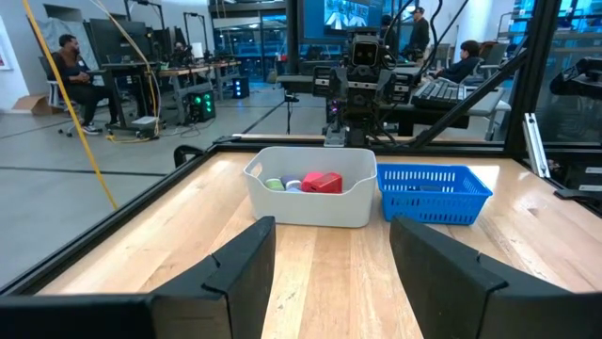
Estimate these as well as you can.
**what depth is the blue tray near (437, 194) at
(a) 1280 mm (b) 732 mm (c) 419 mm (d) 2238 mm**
c

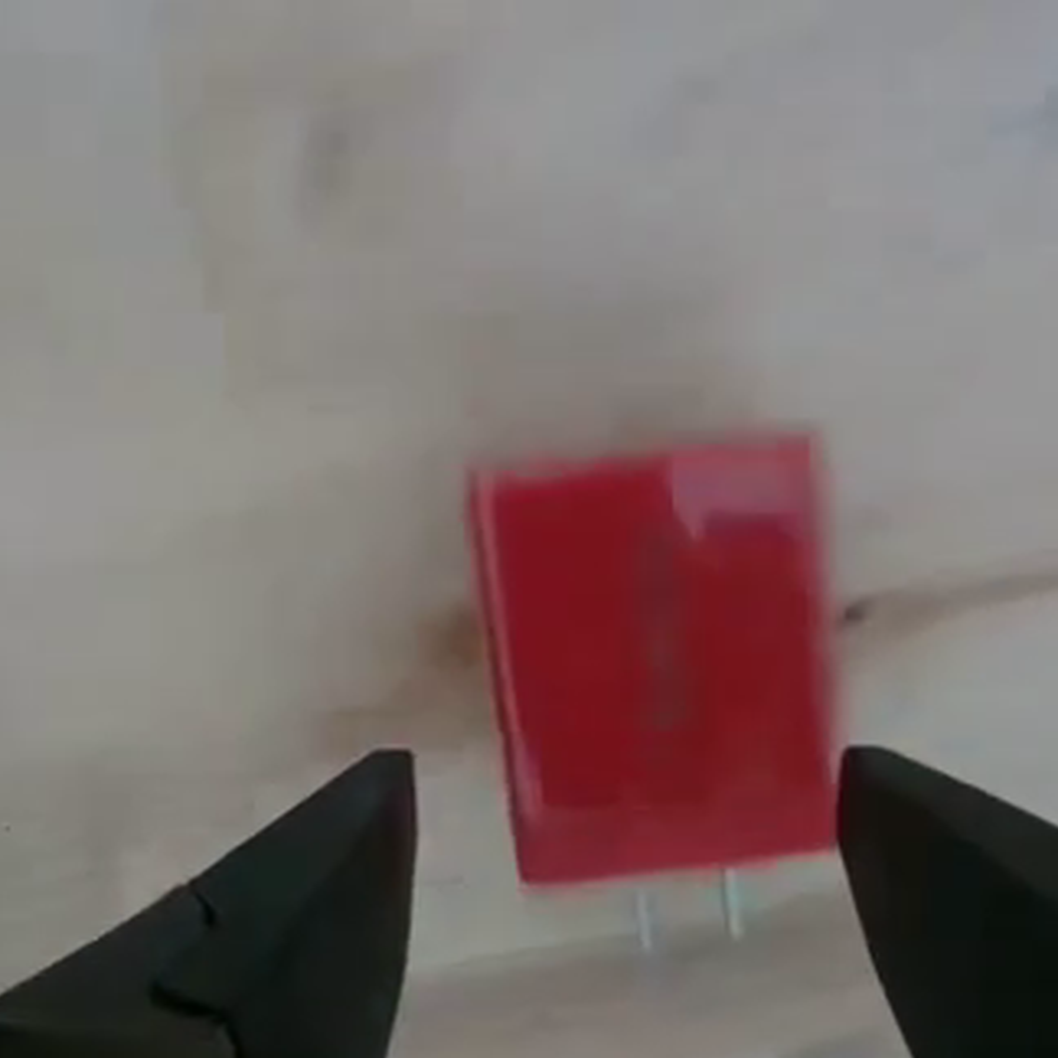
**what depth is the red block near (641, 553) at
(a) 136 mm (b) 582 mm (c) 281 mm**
a

